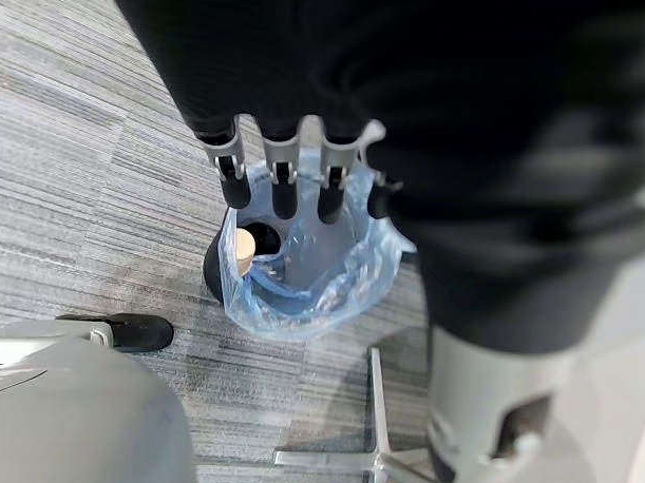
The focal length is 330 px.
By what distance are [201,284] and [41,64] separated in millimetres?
441

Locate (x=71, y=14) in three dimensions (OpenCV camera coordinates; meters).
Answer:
(-0.433, -0.391, 0.603)

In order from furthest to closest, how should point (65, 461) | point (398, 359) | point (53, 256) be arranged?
1. point (398, 359)
2. point (53, 256)
3. point (65, 461)

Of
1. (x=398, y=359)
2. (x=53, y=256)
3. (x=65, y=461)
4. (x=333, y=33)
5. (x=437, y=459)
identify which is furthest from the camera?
(x=398, y=359)

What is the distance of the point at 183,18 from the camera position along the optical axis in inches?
2.72

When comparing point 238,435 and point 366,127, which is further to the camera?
point 238,435

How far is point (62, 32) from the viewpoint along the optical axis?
1.949 ft

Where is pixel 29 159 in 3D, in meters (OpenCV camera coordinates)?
(-0.461, -0.128, 0.542)

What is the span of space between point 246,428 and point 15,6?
2.691 ft

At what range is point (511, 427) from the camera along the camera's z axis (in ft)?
0.27

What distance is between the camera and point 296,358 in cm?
65.3

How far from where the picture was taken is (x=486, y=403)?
8.1 centimetres

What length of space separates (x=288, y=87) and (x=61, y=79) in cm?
69.0

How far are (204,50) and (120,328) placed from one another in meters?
0.57

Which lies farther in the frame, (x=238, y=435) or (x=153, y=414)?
(x=238, y=435)

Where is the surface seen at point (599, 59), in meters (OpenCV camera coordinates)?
(0.041, -0.027, 0.049)

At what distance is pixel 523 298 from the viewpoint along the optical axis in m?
0.06

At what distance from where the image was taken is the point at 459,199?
63 mm

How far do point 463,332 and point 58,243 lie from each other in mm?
646

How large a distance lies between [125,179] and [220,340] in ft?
1.06

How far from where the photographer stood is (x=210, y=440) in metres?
0.57

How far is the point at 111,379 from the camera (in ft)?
0.63

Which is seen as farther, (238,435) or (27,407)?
(238,435)
